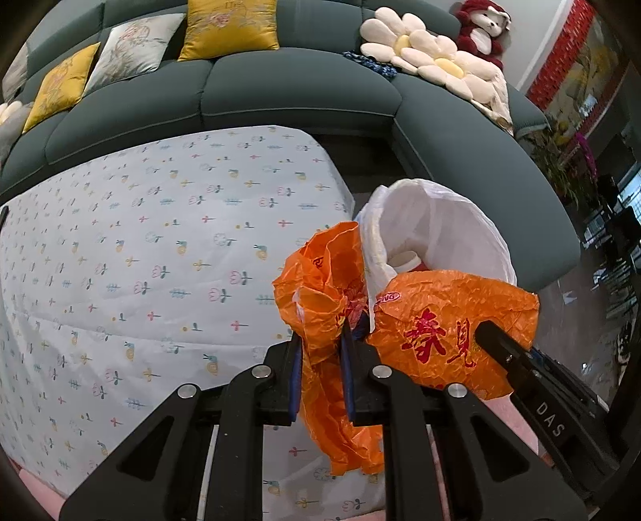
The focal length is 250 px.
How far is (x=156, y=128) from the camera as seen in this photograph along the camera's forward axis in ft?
1.86

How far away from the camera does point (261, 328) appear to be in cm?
23.1

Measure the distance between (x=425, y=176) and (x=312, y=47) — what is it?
84.3cm

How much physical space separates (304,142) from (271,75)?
48.9 cm

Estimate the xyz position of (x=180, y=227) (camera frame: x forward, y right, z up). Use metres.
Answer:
(0.266, -0.172, 0.040)

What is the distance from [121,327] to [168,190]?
7.65 inches

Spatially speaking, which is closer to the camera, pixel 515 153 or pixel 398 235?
pixel 398 235

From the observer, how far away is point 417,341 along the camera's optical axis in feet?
0.44

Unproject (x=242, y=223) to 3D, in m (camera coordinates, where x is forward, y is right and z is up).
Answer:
(0.284, -0.094, 0.044)

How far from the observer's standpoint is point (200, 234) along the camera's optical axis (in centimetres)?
26.6

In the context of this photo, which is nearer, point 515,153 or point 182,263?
point 182,263

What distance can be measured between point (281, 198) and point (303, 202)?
29mm

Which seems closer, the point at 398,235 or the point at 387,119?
the point at 398,235

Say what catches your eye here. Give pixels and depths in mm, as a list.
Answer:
- table (160,249): 247 mm
- orange plastic bag (324,296): 105 mm

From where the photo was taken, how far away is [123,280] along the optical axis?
8.62 inches

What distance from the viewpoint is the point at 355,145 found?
1118 mm

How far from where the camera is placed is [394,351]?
13.5 cm

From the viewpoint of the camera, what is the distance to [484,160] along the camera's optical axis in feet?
1.91
